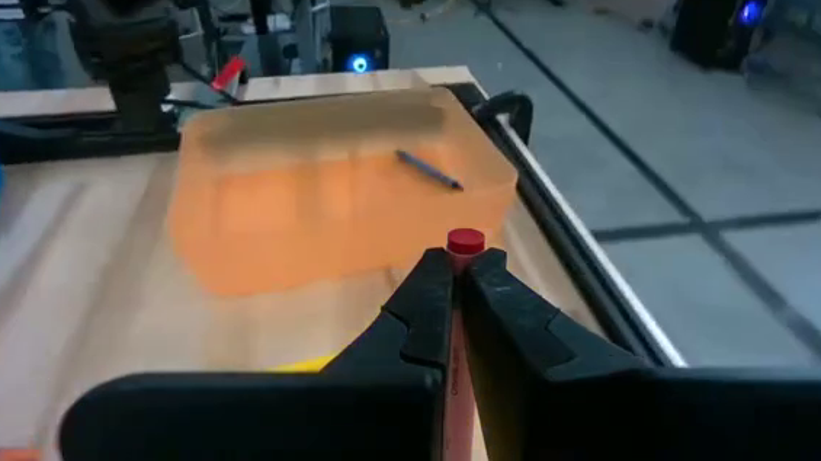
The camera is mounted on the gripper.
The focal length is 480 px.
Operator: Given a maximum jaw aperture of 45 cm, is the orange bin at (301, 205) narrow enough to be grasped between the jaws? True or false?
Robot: True.
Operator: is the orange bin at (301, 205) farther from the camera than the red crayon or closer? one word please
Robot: Farther.
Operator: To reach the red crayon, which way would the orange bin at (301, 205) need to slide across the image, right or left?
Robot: Right.
